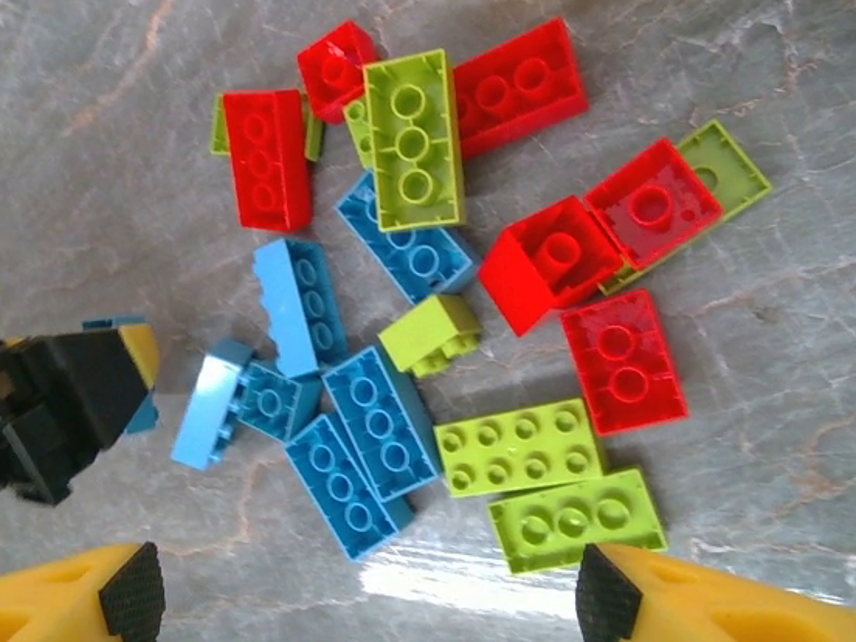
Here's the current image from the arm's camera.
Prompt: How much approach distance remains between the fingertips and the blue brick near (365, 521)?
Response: Estimated 14.9 centimeters.

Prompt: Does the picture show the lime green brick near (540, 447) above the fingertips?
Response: Yes.

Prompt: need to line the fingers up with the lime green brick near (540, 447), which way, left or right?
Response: Right, that's it.

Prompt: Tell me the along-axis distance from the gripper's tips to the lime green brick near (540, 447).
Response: About 12.8 centimeters.

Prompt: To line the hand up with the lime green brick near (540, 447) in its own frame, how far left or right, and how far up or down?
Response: You'd move 6.8 centimeters right and 6.9 centimeters down.

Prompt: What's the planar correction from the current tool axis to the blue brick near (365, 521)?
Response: The gripper should go 0.1 centimeters left and 12.7 centimeters down.

